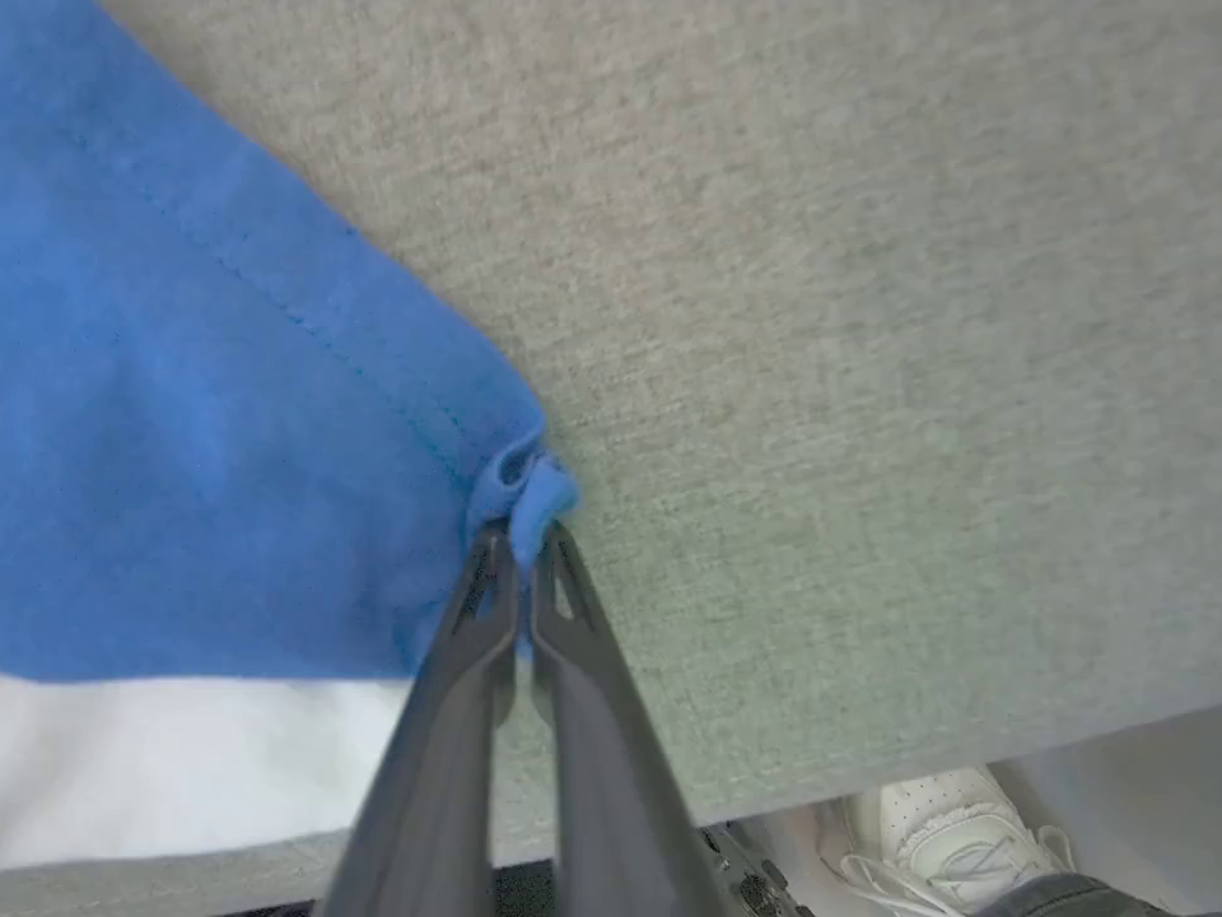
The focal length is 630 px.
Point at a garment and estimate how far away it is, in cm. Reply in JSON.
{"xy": [127, 441], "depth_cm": 9.3}
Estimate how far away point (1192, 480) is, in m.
0.092
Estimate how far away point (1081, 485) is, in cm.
9.3
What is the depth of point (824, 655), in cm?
10.2
